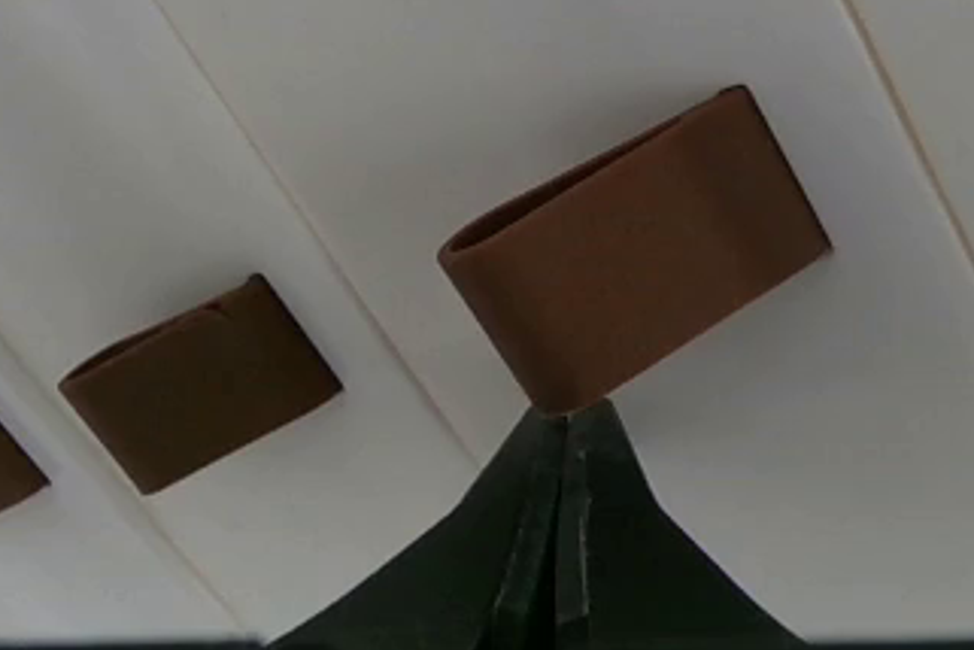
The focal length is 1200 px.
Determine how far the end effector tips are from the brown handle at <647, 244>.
3.9 cm.
